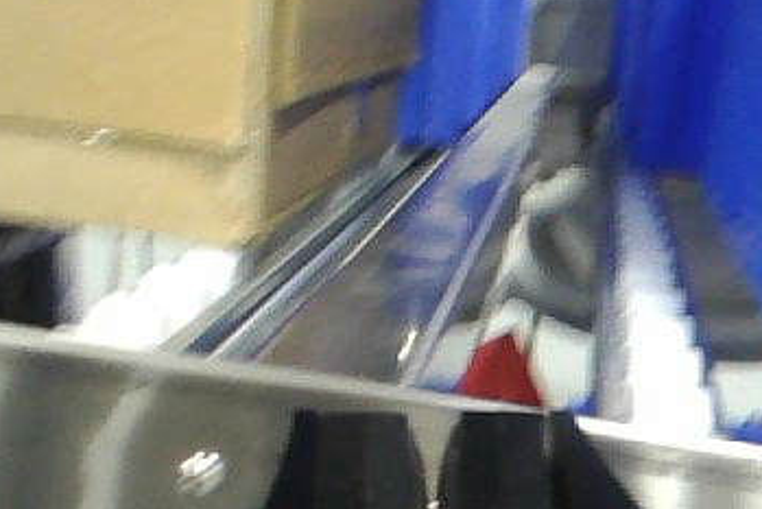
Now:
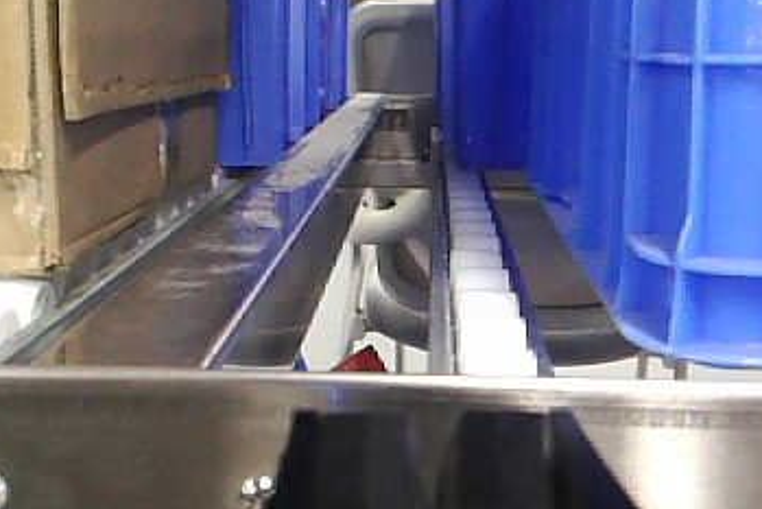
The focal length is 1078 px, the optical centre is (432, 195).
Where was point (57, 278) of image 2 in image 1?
[253, 248]
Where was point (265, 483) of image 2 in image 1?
hidden
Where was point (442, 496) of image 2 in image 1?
on the gripper
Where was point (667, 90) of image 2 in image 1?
out of view
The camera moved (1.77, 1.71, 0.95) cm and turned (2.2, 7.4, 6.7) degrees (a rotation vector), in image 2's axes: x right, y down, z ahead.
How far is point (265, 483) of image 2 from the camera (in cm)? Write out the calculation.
Match in image 1: hidden, so can't triangulate
Estimated depth ≈ 24.4 cm
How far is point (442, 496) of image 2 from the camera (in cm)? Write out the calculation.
Match in image 1: it moves with the camera, so can't triangulate
Estimated depth ≈ 9.6 cm
